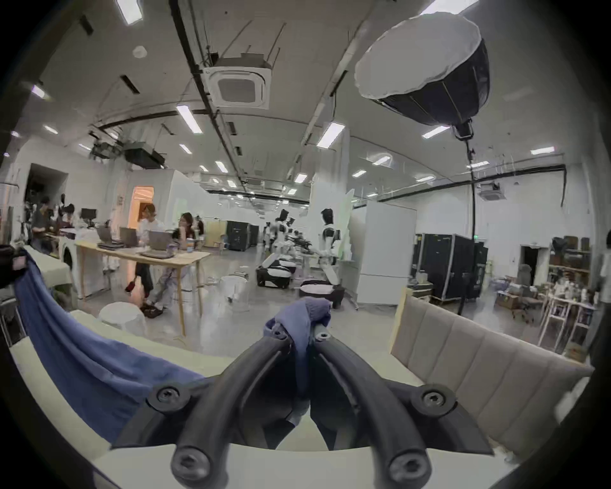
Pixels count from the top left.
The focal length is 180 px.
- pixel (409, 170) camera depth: 705.4 cm.
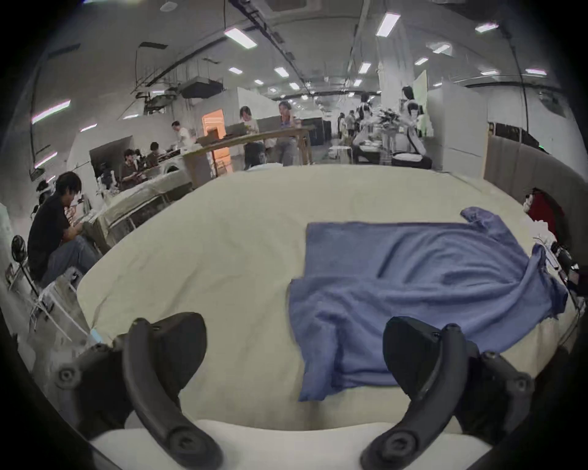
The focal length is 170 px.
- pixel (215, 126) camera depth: 602.7 cm.
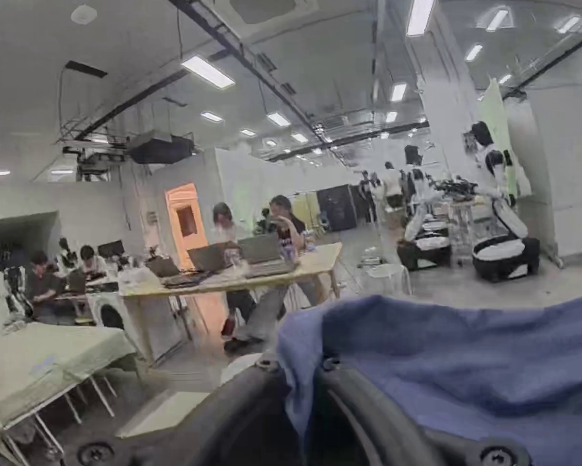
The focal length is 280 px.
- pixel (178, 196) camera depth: 735.3 cm.
